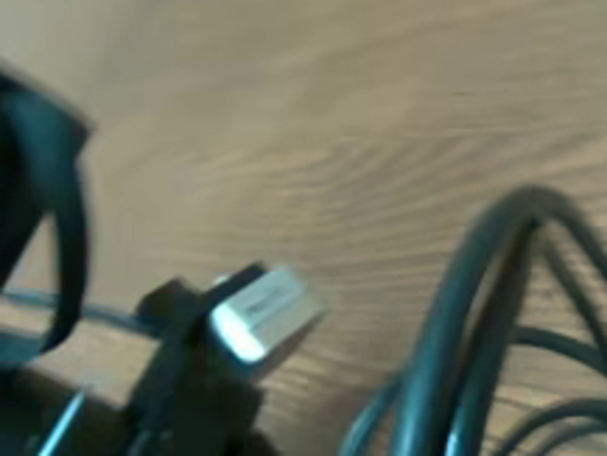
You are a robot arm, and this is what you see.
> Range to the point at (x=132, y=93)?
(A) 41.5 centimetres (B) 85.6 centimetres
(B)
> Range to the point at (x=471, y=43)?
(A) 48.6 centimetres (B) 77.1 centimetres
(A)
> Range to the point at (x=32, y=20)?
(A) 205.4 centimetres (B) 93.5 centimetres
(B)
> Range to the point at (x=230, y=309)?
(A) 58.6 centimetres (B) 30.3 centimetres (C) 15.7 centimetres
(B)
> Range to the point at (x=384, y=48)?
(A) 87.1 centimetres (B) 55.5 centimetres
(B)
